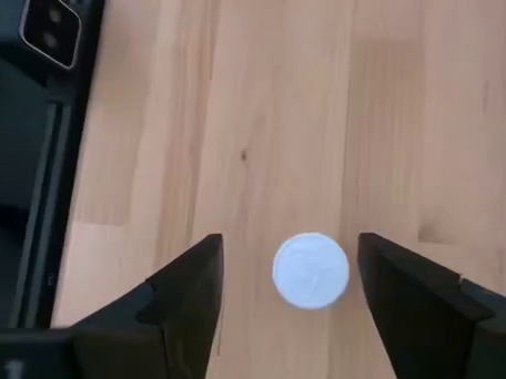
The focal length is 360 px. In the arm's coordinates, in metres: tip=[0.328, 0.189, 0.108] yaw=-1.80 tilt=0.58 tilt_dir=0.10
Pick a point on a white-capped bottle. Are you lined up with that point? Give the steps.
White-capped bottle: at (311, 270)
Where the gripper would land: (314, 255)
Gap right in the image ≈ -0.002 m
Gap up in the image ≈ -0.007 m
Image right, in the arm's axes = (cos(yaw), sin(yaw)) = (cos(-1.80), sin(-1.80)) = (-0.227, -0.974)
Image up, in the arm's axes = (-sin(yaw), cos(yaw)) = (0.974, -0.227)
Move = gap right × image right + gap up × image up = -0.002 × (-0.227, -0.974) + (-0.007) × (0.974, -0.227) = (-0.006, 0.004) m
Target = tip + move = (0.328, 0.189) + (-0.006, 0.004) = (0.322, 0.193) m
Length of the move = √((-0.006)² + 0.004²) = 0.007 m
Lined up (within 0.02 m)? 0.007 < 0.02, so yes
